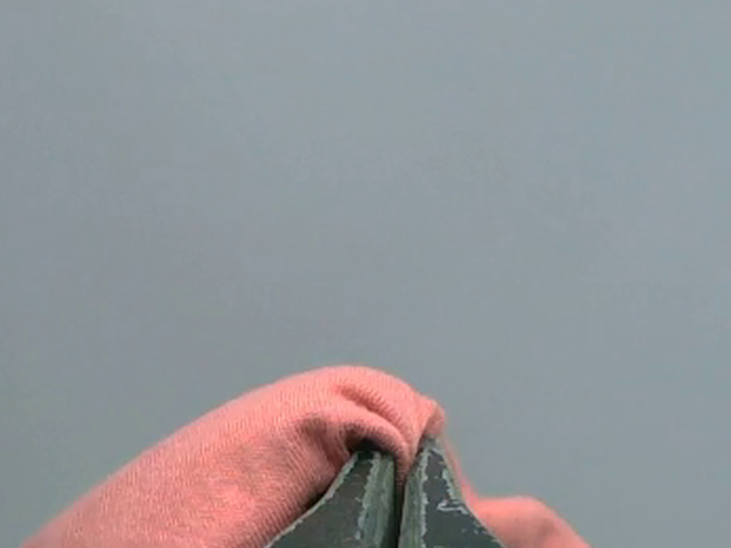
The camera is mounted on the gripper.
Prompt: Is pixel <569, 428> out past 100 cm from the camera? Return a boolean.
Response: False

Prompt: Camera distance of pixel <211, 359>?
Response: Roughly 59.0 cm.

Prompt: Which is closest to the camera between pixel <721, 365> and pixel <97, 57>?
Response: Pixel <97, 57>.

Prompt: Tell which is farther away: pixel <601, 296> or pixel <9, 365>.
Response: Pixel <601, 296>.

Prompt: Could you estimate how far pixel <251, 220> is from the camera?
Response: Roughly 56.1 cm.

Prompt: how far apart pixel <97, 57> and pixel <211, 359>
Response: Roughly 20.8 cm.

